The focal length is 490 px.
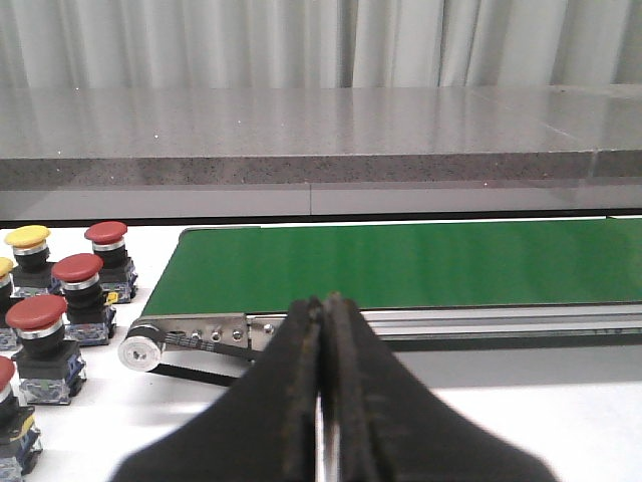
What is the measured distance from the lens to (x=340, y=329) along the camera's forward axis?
0.101 metres

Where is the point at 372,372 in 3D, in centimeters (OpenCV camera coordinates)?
(0.8, 2.6, 8.2)

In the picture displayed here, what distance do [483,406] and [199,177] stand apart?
43.7 centimetres

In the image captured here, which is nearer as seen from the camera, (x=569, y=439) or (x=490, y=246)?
(x=569, y=439)

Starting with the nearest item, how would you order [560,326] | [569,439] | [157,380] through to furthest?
[569,439] → [560,326] → [157,380]

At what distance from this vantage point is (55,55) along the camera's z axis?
1.145 metres

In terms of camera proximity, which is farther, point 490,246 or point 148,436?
point 490,246

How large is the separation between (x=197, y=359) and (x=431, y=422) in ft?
0.984

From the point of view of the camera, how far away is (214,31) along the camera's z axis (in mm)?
1127

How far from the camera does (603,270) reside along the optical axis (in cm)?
39.8

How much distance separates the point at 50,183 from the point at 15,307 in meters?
0.337

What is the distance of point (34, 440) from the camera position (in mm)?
312

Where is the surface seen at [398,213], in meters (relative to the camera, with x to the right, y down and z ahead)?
(0.107, -0.008, 0.682)

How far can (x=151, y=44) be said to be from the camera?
1131 mm

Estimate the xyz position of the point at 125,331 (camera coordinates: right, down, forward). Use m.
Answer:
(-0.177, 0.102, 0.447)

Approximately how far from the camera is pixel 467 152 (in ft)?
2.112

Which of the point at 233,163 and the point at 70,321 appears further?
the point at 233,163

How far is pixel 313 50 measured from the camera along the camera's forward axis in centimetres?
118.0

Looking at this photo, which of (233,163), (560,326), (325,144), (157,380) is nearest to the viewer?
(560,326)

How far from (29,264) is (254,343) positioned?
256mm

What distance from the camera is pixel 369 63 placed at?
1.210 metres

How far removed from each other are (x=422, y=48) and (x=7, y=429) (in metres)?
1.127
